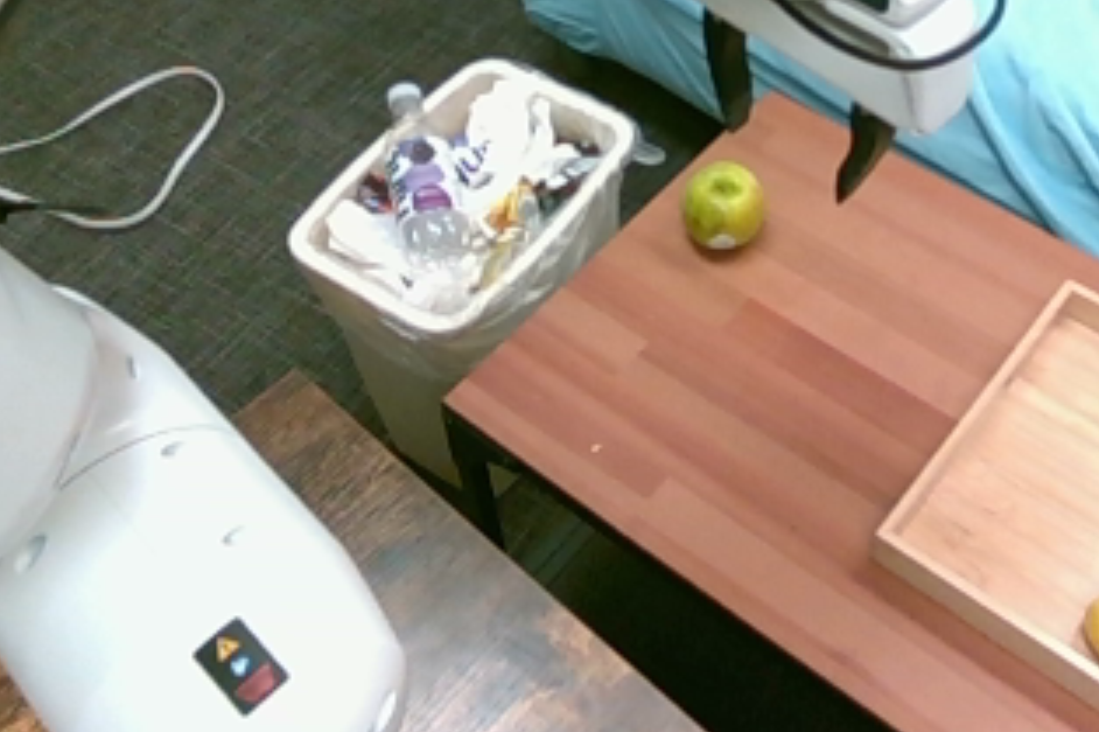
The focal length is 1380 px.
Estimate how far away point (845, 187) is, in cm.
80.6
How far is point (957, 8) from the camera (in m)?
0.68
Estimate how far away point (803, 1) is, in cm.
73.1
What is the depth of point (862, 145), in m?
0.77
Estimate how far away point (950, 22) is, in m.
0.68
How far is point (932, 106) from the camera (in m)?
0.70
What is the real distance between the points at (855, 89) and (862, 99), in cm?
0.7
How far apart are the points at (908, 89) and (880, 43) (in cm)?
2.7
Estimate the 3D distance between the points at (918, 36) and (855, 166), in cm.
13.3
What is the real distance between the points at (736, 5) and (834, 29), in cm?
7.4
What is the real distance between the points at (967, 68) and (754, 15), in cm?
12.6
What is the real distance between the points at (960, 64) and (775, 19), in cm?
10.9
